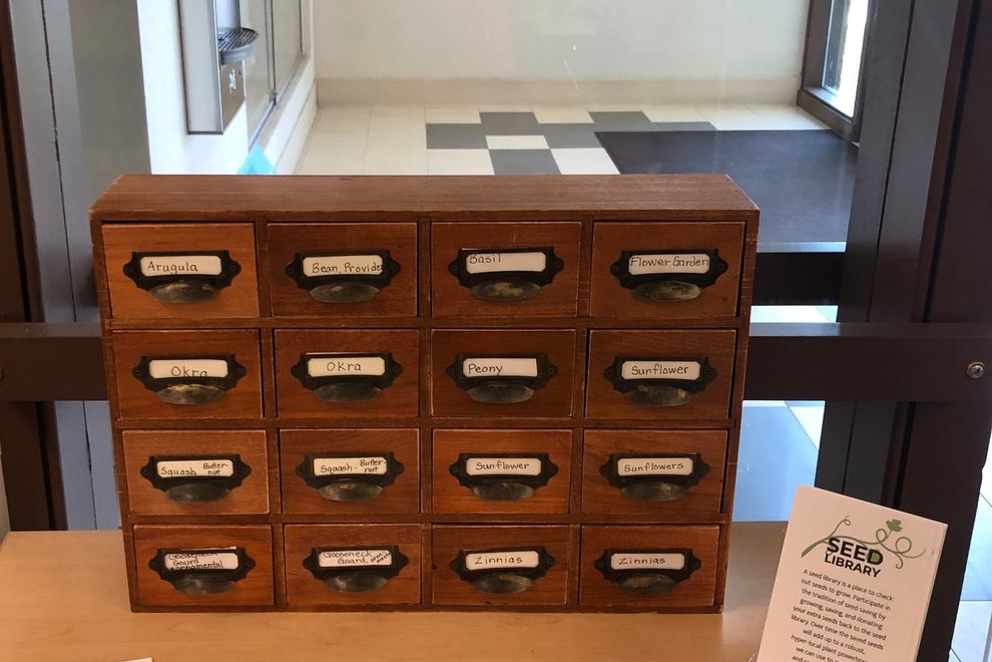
What's your best estimate of how long the drawer label holder at (182,274) is? In meters, please.
0.076
Straight-line distance, the drawer label holder at (182,274) to the wooden card catalog cabinet at (426,391)? In meters, please.
0.184
Let me know the depth of the drawer label holder at (182,274). In meters, please.
1.164
What is the distance between the camera and the wooden card catalog cabinet at (426,391)? In meters, please.
1.195
